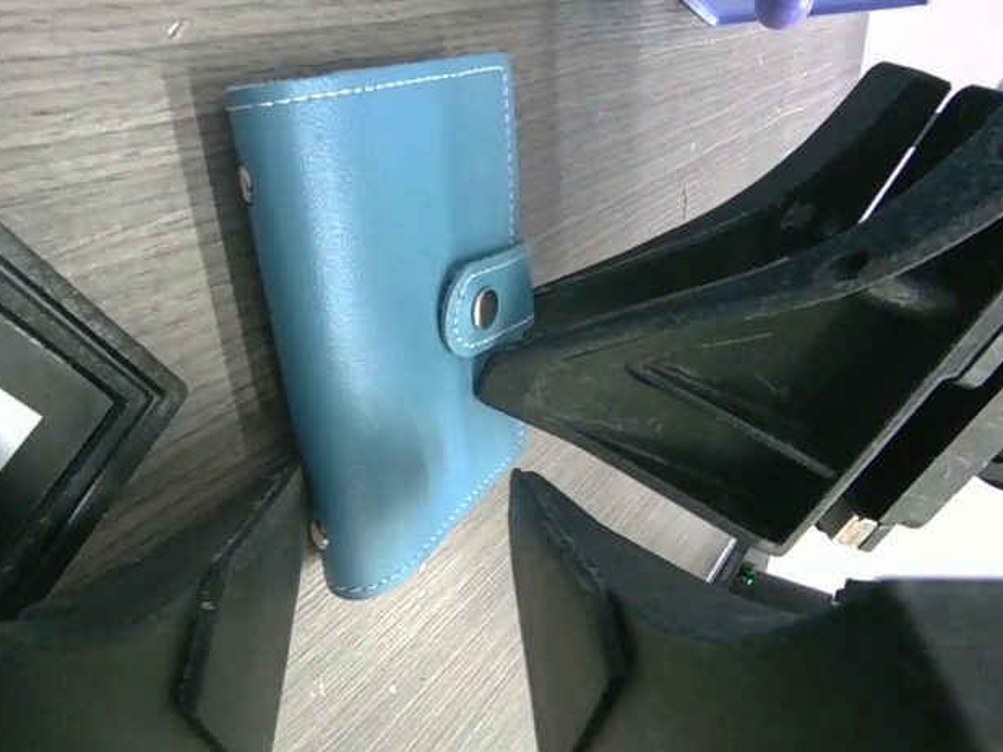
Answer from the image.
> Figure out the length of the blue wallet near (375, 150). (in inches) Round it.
~4 inches
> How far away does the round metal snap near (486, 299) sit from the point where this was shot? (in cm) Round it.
~16 centimeters
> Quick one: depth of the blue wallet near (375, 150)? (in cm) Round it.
~13 centimeters
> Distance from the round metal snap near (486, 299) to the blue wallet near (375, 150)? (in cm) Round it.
~5 centimeters
